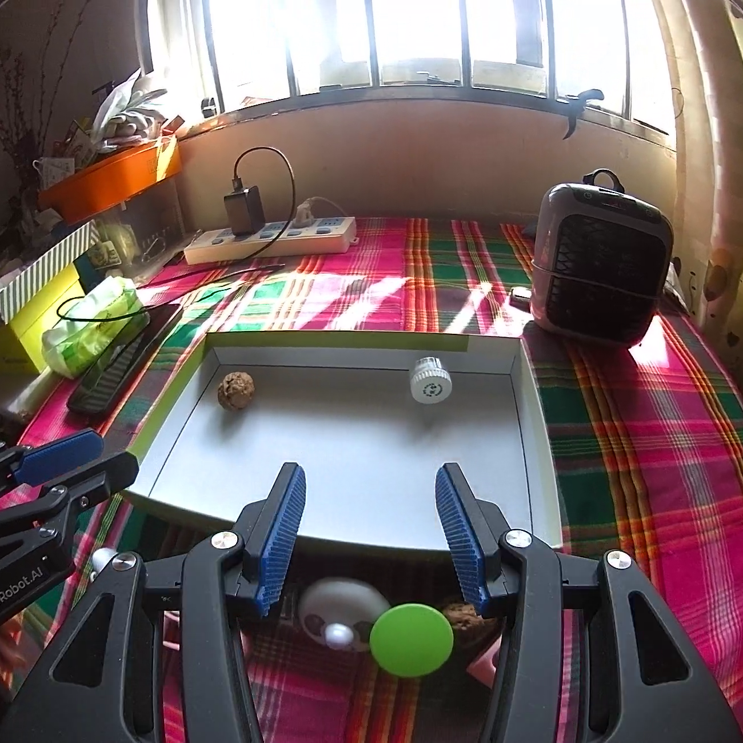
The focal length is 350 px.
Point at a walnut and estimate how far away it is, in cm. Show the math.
Pixel: (238, 388)
Opposite edges: (236, 372), (236, 410)
Size in pixels = 410 − 372 = 38 px
Real size ≈ 2.6 cm
Distance from the camera = focal length × real size ÷ size in pixels = 350 × 2.6 ÷ 38 = 23.9 cm
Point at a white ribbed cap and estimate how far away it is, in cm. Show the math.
Pixel: (431, 383)
Opposite edges: (430, 357), (430, 403)
Size in pixels = 403 − 357 = 46 px
Real size ≈ 3.0 cm
Distance from the camera = focal length × real size ÷ size in pixels = 350 × 3.0 ÷ 46 = 22.8 cm
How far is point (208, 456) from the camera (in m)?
0.217
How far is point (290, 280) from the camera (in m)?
0.375
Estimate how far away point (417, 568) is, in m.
0.160
